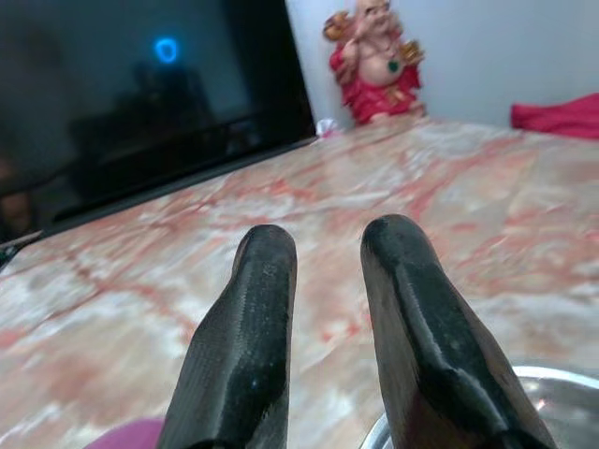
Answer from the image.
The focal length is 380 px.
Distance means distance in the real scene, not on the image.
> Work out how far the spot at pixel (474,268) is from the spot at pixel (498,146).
32.5cm
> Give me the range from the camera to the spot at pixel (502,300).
29.6cm
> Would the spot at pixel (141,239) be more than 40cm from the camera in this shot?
yep
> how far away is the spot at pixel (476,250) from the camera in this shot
36.2cm
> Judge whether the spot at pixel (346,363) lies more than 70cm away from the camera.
nope
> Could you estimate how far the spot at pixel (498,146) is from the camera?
57.9cm
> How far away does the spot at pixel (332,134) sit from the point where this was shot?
127.7cm
